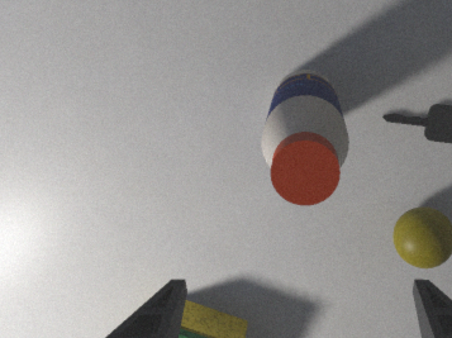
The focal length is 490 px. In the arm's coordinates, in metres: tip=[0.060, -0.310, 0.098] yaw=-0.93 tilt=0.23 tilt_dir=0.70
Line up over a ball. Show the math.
Ball: at (424, 237)
Where the gripper would land: (301, 187)
Error right in the image: about 0.081 m
Error up in the image: about -0.067 m
Image right, in the arm's axes = (cos(yaw), sin(yaw)) = (cos(-0.93), sin(-0.93)) = (0.598, -0.802)
Image up, in the arm's axes = (-sin(yaw), cos(yaw)) = (0.802, 0.598)
Move = error right * image right + error up * image up = 0.081 * (0.598, -0.802) + (-0.067) * (0.802, 0.598) = (-0.005, -0.105) m
Goal = tip + move = (0.060, -0.310) + (-0.005, -0.105) = (0.055, -0.415) m
Length of the move = sqrt((-0.005)^2 + (-0.105)^2) = 0.105 m
Already lined up (within 0.02 m)? 0.105 >= 0.02, so no
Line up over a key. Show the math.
Key: at (437, 123)
Where the gripper would land: (301, 187)
Error right in the image: about 0.092 m
Error up in the image: about 0.001 m
Image right, in the arm's axes = (cos(yaw), sin(yaw)) = (cos(-0.93), sin(-0.93)) = (0.598, -0.802)
Image up, in the arm's axes = (-sin(yaw), cos(yaw)) = (0.802, 0.598)
Move = error right * image right + error up * image up = 0.092 * (0.598, -0.802) + 0.001 * (0.802, 0.598) = (0.056, -0.073) m
Goal = tip + move = (0.060, -0.310) + (0.056, -0.073) = (0.116, -0.383) m
Length of the move = sqrt(0.056^2 + (-0.073)^2) = 0.092 m
Already lined up (within 0.02 m)? 0.092 >= 0.02, so no
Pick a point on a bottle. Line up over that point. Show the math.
Bottle: at (305, 138)
Where the gripper would land: (301, 187)
Error right in the image: about 0.001 m
Error up in the image: about 0.030 m
Image right, in the arm's axes = (cos(yaw), sin(yaw)) = (cos(-0.93), sin(-0.93)) = (0.598, -0.802)
Image up, in the arm's axes = (-sin(yaw), cos(yaw)) = (0.802, 0.598)
Move = error right * image right + error up * image up = 0.001 * (0.598, -0.802) + 0.030 * (0.802, 0.598) = (0.025, 0.017) m
Goal = tip + move = (0.060, -0.310) + (0.025, 0.017) = (0.085, -0.293) m
Length of the move = sqrt(0.025^2 + 0.017^2) = 0.030 m
Already lined up (within 0.02 m)? 0.030 >= 0.02, so no
